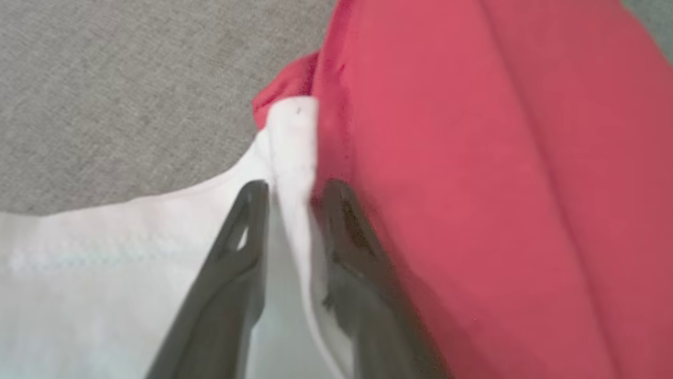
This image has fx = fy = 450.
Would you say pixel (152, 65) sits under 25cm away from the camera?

Yes

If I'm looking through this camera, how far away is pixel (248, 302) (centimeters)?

Approx. 7.1cm

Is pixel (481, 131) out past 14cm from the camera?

No

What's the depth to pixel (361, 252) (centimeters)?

Approx. 8.0cm

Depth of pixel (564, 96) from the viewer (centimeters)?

Approx. 9.7cm

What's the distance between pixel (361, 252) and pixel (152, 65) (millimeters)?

Approx. 100mm

